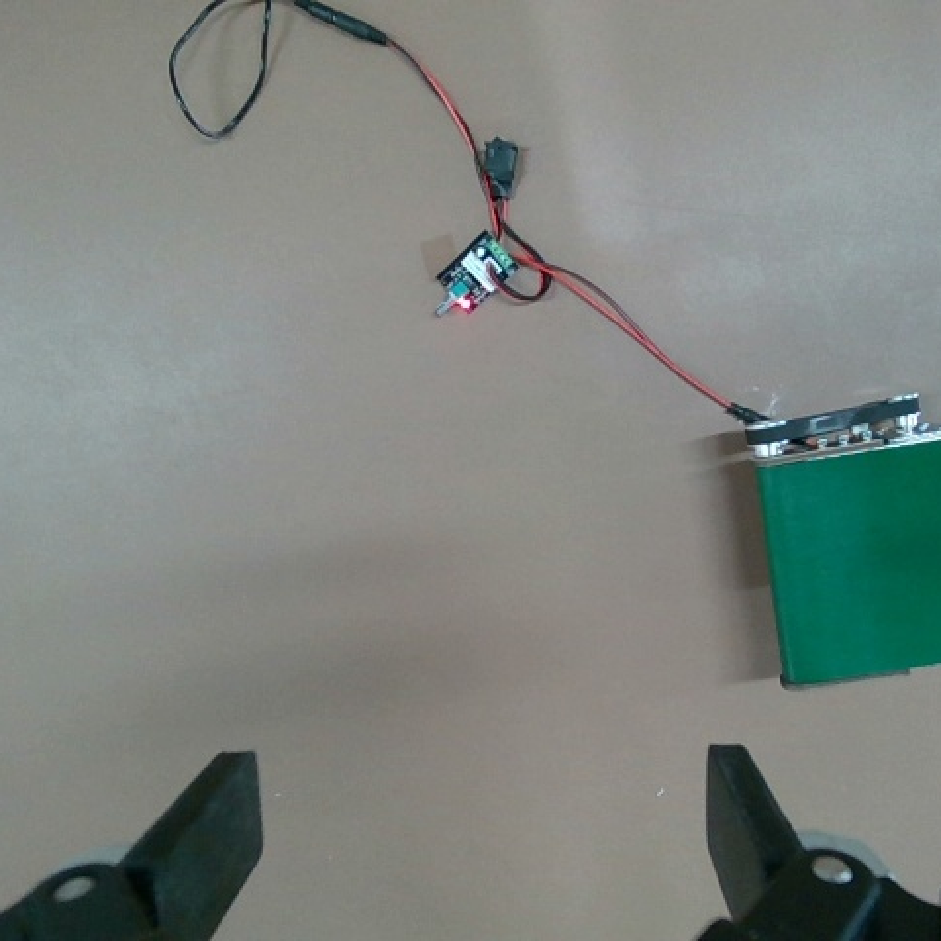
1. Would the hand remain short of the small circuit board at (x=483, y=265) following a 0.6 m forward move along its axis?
no
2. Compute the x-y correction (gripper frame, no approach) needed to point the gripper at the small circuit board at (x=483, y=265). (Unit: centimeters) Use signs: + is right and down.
-2.7, -17.9
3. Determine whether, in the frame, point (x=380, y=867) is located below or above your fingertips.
below
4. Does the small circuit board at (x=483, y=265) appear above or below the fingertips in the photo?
above
